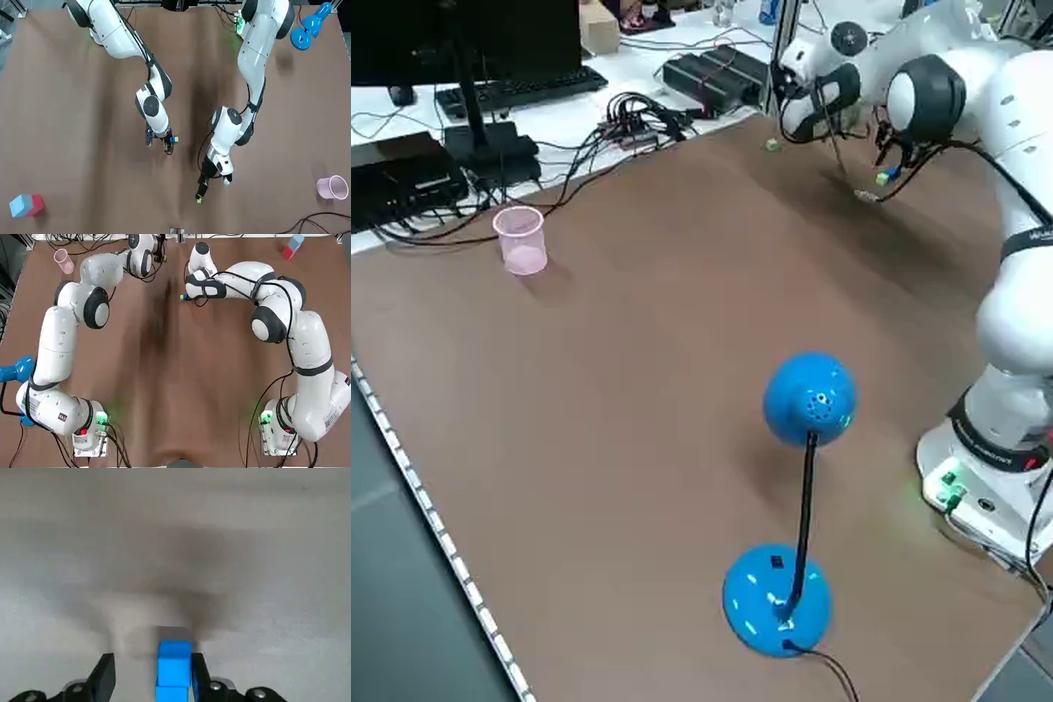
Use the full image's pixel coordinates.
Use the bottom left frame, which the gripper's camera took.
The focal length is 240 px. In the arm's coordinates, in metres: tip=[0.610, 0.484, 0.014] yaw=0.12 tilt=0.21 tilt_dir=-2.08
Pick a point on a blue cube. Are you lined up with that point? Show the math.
Blue cube: pixel (174, 666)
Where the gripper would land: (155, 657)
Error right in the image ≈ 0.015 m
Error up in the image ≈ 0.009 m (measured parallel to the ground, though from here the point appears below the landing spot)
Image right, in the arm's axes = (cos(yaw), sin(yaw)) = (cos(0.12), sin(0.12)) = (0.993, 0.120)
Image up, in the arm's axes = (-sin(yaw), cos(yaw)) = (-0.120, 0.993)
Move = error right * image right + error up * image up = 0.015 * (0.993, 0.120) + 0.009 * (-0.120, 0.993) = (0.014, 0.011) m
Goal = tip + move = (0.610, 0.484) + (0.014, 0.011) = (0.624, 0.495) m
Length of the move = sqrt(0.014^2 + 0.011^2) = 0.018 m
Lined up (within 0.02 m)? 0.018 < 0.02, so yes
